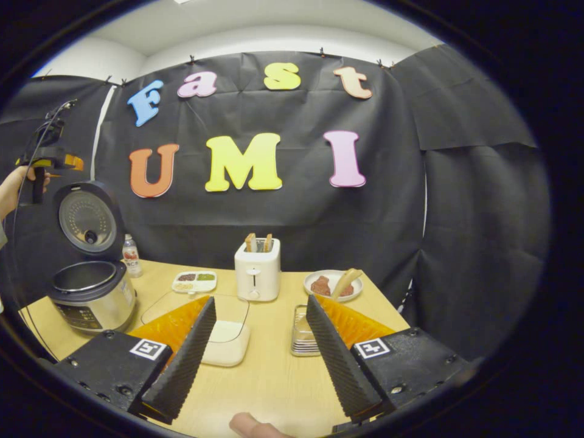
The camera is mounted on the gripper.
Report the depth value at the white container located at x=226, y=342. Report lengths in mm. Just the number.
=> 308
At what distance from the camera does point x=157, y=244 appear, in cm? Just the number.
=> 79
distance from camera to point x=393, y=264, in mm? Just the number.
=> 890
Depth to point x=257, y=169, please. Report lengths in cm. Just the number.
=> 83
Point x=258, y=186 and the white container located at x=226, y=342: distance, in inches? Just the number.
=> 27
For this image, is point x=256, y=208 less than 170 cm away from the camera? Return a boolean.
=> true
